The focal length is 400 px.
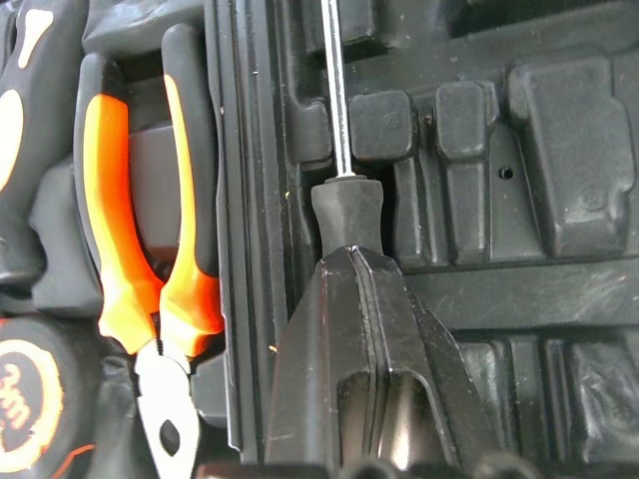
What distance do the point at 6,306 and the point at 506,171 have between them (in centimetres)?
17.7

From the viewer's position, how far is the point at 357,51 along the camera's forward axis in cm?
11.6

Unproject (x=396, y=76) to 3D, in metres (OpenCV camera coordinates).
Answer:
(0.023, -0.049, 0.115)

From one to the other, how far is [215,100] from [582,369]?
120 millimetres

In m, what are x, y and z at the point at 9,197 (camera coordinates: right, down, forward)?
(-0.109, -0.016, 0.136)

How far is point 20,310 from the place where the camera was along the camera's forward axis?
0.144 m

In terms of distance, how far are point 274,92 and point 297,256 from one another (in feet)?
0.153

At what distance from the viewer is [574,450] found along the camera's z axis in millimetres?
92

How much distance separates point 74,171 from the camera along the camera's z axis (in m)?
0.131

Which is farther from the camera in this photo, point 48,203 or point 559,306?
point 48,203

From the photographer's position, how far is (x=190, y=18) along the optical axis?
123mm

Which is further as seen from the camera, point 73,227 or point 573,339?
point 73,227

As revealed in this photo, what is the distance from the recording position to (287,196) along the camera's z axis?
0.109 meters

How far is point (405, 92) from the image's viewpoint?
0.345 ft

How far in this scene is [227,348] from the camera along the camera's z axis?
11.0cm

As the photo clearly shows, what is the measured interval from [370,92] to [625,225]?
0.074 metres

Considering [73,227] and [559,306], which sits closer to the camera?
[559,306]

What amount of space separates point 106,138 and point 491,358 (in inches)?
5.29

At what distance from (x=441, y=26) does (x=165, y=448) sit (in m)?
0.156

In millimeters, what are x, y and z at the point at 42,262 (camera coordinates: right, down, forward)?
(-99, 7, 139)

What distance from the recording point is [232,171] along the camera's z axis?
0.112 meters
